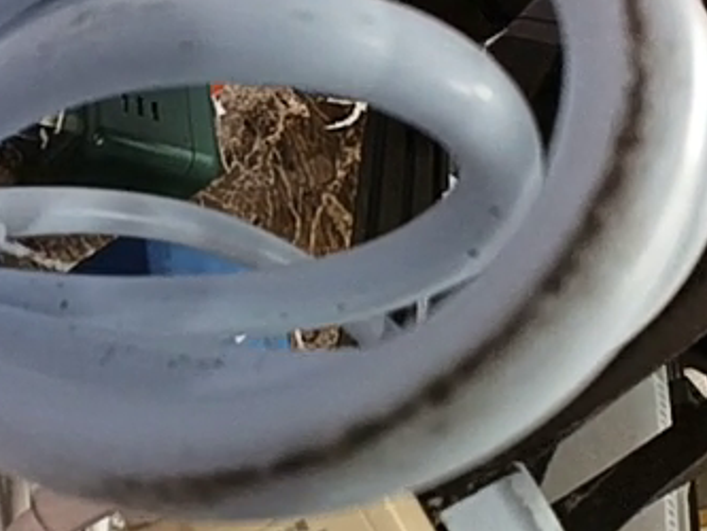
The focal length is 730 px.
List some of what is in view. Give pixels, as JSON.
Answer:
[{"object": "thick pale-blue cable coil", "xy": [347, 187]}]

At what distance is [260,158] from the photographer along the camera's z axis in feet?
1.218

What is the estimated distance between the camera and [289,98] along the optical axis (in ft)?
1.345

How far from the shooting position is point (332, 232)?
0.396 metres

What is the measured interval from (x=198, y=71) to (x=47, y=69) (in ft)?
0.049

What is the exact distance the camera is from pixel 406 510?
0.335 ft

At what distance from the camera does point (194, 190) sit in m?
0.259

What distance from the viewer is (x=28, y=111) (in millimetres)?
65

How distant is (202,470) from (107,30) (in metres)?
0.038

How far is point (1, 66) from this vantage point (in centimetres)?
6.2

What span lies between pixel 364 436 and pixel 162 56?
0.036 meters

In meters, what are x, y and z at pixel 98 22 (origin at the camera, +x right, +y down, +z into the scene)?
(-0.022, -0.021, 0.058)

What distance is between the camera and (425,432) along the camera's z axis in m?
0.056

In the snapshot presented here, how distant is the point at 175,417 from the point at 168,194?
207 millimetres

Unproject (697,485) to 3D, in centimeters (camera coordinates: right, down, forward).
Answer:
(41.2, 25.8, 77.7)
